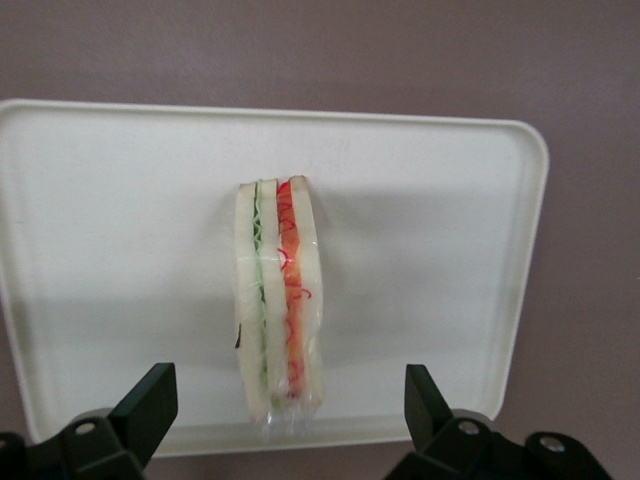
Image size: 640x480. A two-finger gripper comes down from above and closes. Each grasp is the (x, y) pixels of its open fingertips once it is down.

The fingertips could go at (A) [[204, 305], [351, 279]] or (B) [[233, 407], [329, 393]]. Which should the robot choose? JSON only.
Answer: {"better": "A", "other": "off_balance"}

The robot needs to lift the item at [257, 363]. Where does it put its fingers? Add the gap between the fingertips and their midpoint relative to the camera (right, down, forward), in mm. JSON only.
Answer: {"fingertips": [[219, 300], [334, 294]], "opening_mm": 69, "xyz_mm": [-27, 31, 234]}

